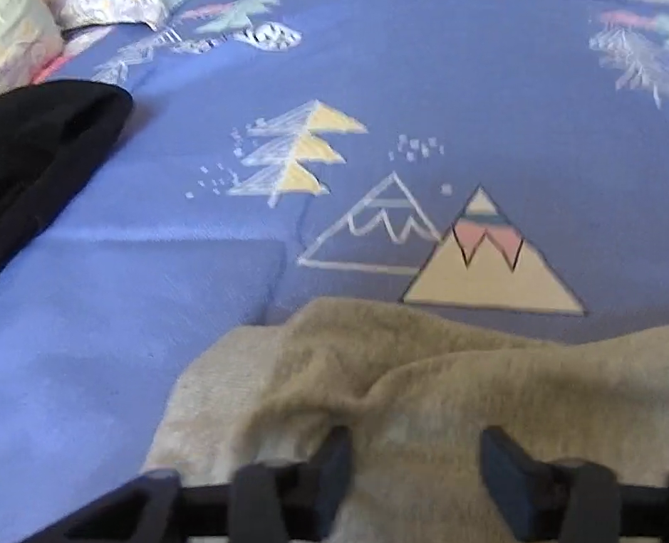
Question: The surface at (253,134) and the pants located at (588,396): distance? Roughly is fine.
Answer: Around 12 inches

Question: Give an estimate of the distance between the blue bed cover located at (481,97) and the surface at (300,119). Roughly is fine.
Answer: Around 6 inches

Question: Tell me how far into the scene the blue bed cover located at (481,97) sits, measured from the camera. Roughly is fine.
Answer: Around 15 inches

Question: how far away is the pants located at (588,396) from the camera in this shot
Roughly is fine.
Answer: Around 6 inches

